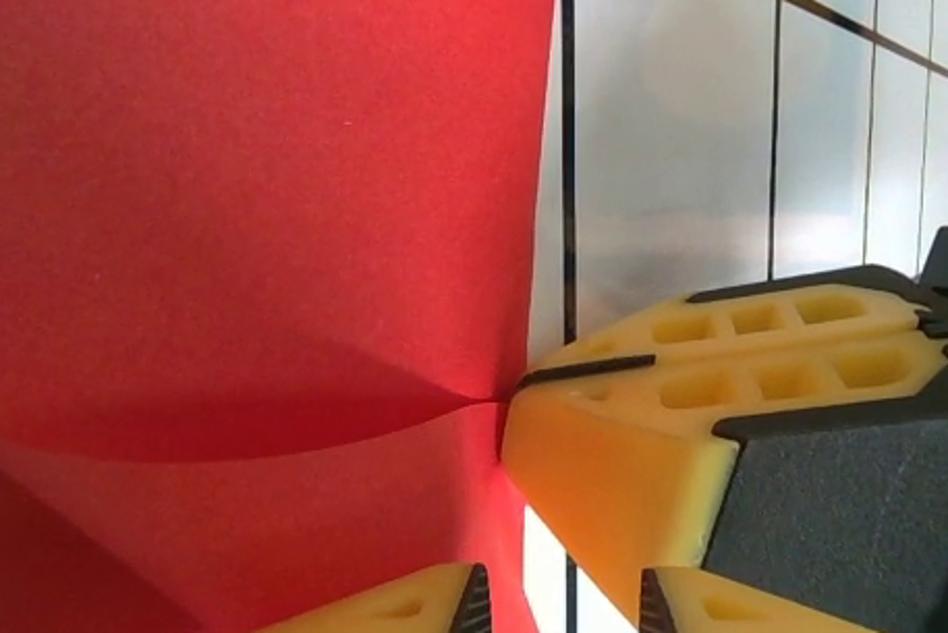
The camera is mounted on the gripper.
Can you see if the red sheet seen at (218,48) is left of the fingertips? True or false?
True
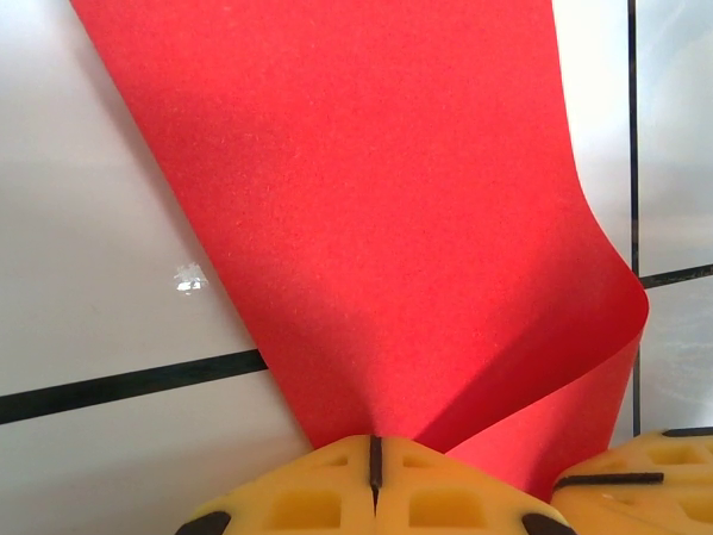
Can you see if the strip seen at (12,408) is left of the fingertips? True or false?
True
